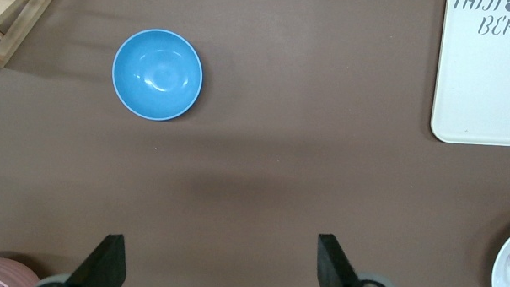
Prompt: Need to know: does aligning with the blue bowl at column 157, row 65 require a leftward move of the jaws? Answer yes or no.
Response: yes

Prompt: Along the approach direction, how far is the blue bowl past the fingertips?
Response: approx. 36.6 cm

